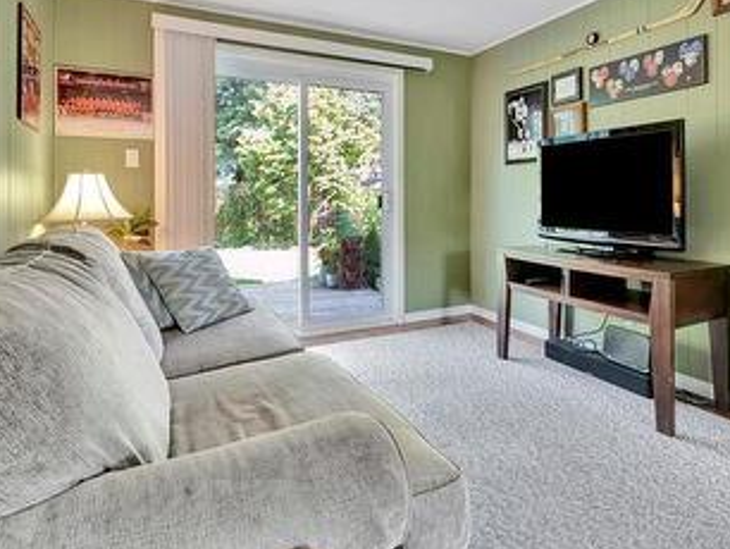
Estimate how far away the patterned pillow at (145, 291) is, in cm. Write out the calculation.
Edges: (129, 251), (167, 330)
Actual size ~ 37.0 cm
Size in the image = sqrt((167 - 129)**2 + (330 - 251)**2) = 88 px
Focal length ~ 490 px
Depth = focal length * actual size / size in the image = 490 * 37.0 / 88 = 206.0 cm
